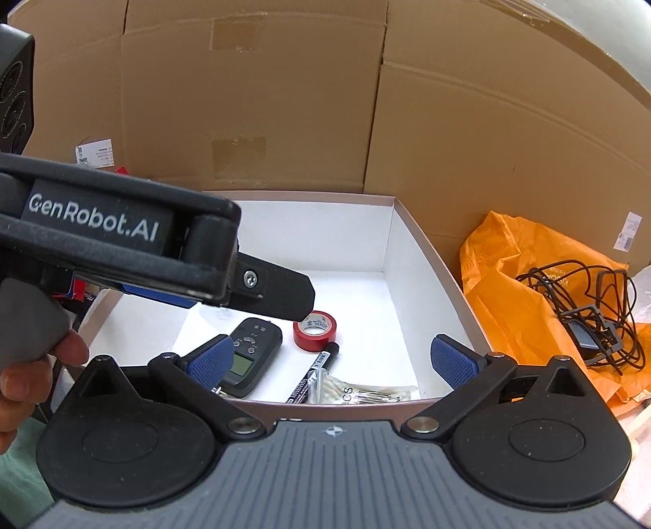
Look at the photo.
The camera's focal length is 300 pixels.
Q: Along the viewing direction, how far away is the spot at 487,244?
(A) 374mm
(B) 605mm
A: A
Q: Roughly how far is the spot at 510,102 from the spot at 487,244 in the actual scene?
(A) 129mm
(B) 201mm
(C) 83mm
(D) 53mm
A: B
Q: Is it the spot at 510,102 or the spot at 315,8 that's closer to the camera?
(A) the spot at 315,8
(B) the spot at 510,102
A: A
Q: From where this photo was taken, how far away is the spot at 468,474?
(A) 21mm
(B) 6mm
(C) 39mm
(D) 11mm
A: C
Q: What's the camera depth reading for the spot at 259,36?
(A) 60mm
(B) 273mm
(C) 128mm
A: B
